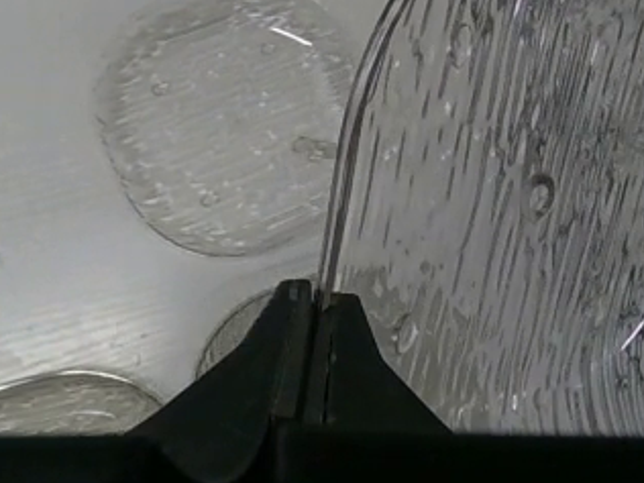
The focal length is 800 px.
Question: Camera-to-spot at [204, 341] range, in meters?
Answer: It's about 0.417 m away.

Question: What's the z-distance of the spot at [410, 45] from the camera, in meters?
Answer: Around 0.164 m.

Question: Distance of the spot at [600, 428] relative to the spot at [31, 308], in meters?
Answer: Close to 0.297 m.

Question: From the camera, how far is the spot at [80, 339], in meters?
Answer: I'd say 0.408 m.

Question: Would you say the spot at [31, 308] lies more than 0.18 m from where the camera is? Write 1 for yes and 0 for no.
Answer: 1

